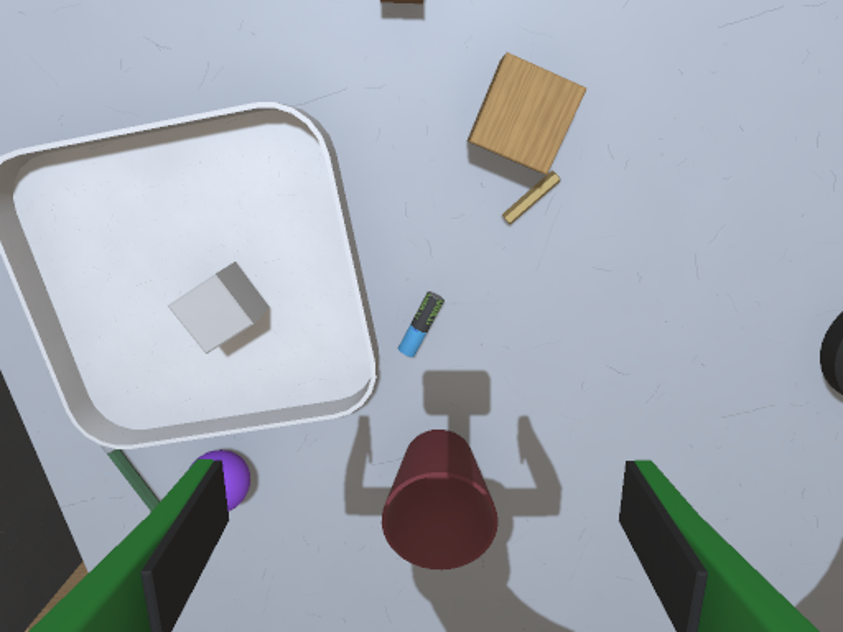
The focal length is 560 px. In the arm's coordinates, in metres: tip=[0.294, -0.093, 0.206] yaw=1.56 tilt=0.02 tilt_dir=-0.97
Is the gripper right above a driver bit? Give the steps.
Driver bit: at (530, 196)
Where the gripper would land: (431, 261)
Error right in the picture ≈ 0.068 m
Error up in the picture ≈ 0.047 m
Picture right, in the arm's axes = (cos(yaw), sin(yaw)) = (cos(1.56), sin(1.56)) = (0.011, 1.000)
Picture up, in the arm's axes = (-sin(yaw), cos(yaw)) = (-1.000, 0.011)
Move = error right · picture right + error up · picture up = 0.068 · (0.011, 1.000) + 0.047 · (-1.000, 0.011) = (-0.046, 0.069) m
Goal = tip + move = (0.294, -0.093) + (-0.046, 0.069) = (0.248, -0.024) m
Distance to move = √((-0.046)² + 0.069²) = 0.083 m
Lined up (within 0.02 m)? 0.083 ≥ 0.02, so no
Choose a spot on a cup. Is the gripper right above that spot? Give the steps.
Cup: at (438, 504)
Where the gripper would land: (431, 261)
Error right in the picture ≈ 0.006 m
Error up in the picture ≈ -0.195 m
Picture right, in the arm's axes = (cos(yaw), sin(yaw)) = (cos(1.56), sin(1.56)) = (0.011, 1.000)
Picture up, in the arm's axes = (-sin(yaw), cos(yaw)) = (-1.000, 0.011)
Move = error right · picture right + error up · picture up = 0.006 · (0.011, 1.000) + (-0.195) · (-1.000, 0.011) = (0.195, 0.004) m
Goal = tip + move = (0.294, -0.093) + (0.195, 0.004) = (0.489, -0.089) m
Distance to move = √(0.195² + 0.004²) = 0.195 m
Lined up (within 0.02 m)? 0.195 ≥ 0.02, so no
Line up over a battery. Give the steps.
Battery: at (420, 323)
Where the gripper would land: (431, 261)
Error right in the picture ≈ -0.008 m
Error up in the picture ≈ -0.043 m
Picture right, in the arm's axes = (cos(yaw), sin(yaw)) = (cos(1.56), sin(1.56)) = (0.011, 1.000)
Picture up, in the arm's axes = (-sin(yaw), cos(yaw)) = (-1.000, 0.011)
Move = error right · picture right + error up · picture up = -0.008 · (0.011, 1.000) + (-0.043) · (-1.000, 0.011) = (0.043, -0.008) m
Goal = tip + move = (0.294, -0.093) + (0.043, -0.008) = (0.337, -0.101) m
Distance to move = √(0.043² + (-0.008)²) = 0.044 m
Lined up to begin with (within 0.02 m)? 0.044 ≥ 0.02, so no
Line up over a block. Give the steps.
Block: at (526, 114)
Where the gripper would land: (431, 261)
Error right in the picture ≈ 0.058 m
Error up in the picture ≈ 0.100 m
Picture right, in the arm's axes = (cos(yaw), sin(yaw)) = (cos(1.56), sin(1.56)) = (0.011, 1.000)
Picture up, in the arm's axes = (-sin(yaw), cos(yaw)) = (-1.000, 0.011)
Move = error right · picture right + error up · picture up = 0.058 · (0.011, 1.000) + 0.100 · (-1.000, 0.011) = (-0.099, 0.059) m
Goal = tip + move = (0.294, -0.093) + (-0.099, 0.059) = (0.195, -0.034) m
Distance to move = √((-0.099)² + 0.059²) = 0.115 m
Lined up to begin with (within 0.02 m)? 0.115 ≥ 0.02, so no
